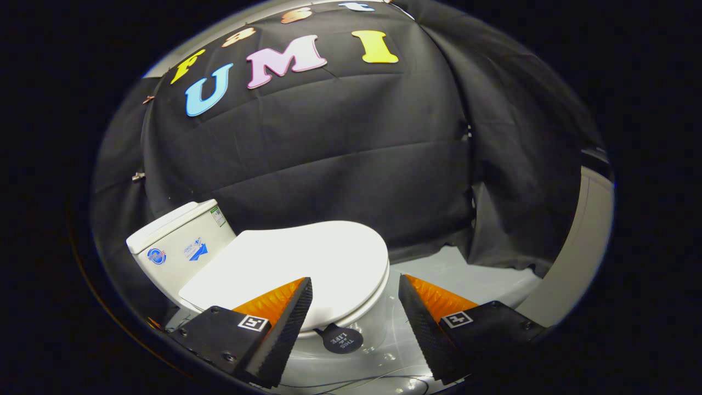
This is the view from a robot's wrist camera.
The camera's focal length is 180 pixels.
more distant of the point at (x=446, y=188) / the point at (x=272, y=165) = point at (x=446, y=188)
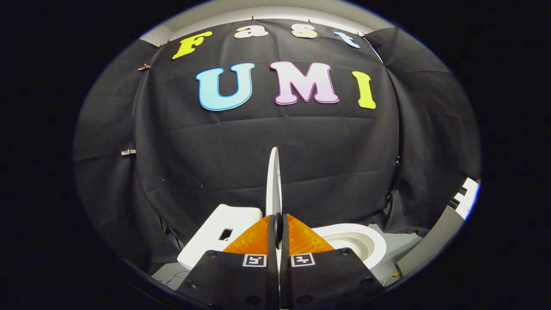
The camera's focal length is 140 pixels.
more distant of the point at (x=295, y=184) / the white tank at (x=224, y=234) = point at (x=295, y=184)
